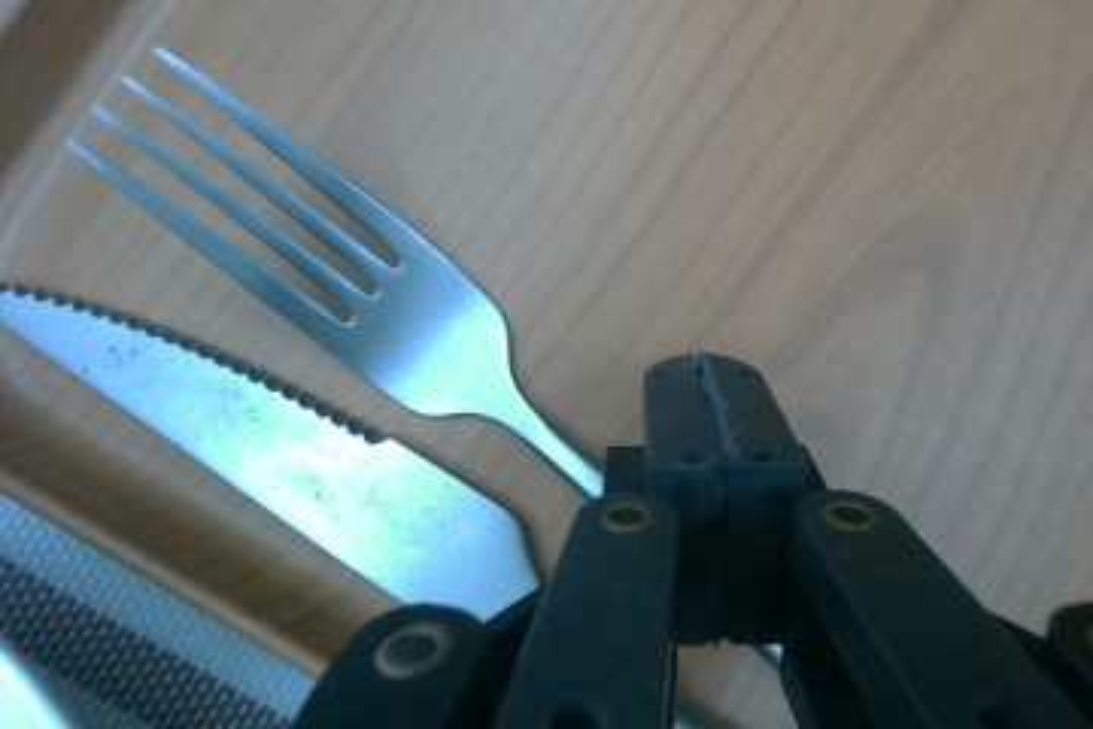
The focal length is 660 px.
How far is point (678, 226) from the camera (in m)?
0.115
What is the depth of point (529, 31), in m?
0.116
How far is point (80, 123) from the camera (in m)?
0.110
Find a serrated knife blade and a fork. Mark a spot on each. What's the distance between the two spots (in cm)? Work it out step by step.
Serrated knife blade: pixel (362, 496), depth ≈ 10.7 cm
Fork: pixel (417, 332), depth ≈ 11.0 cm
Gap across the image ≈ 2.8 cm
Depth gap = 11.0 − 10.7 = 0.3 cm
Straight-line distance = √(gap across the image² + depth gap²) = √(2.8² + 0.3²) = 2.8 cm
